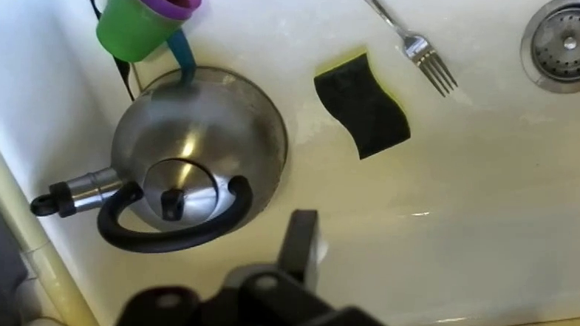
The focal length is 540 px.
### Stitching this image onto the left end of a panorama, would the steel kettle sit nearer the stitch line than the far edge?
no

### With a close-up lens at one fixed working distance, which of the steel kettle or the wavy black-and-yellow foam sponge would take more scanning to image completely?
the steel kettle

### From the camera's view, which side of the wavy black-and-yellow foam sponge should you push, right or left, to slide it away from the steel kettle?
left

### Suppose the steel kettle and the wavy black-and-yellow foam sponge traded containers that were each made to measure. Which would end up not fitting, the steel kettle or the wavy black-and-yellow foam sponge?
the steel kettle

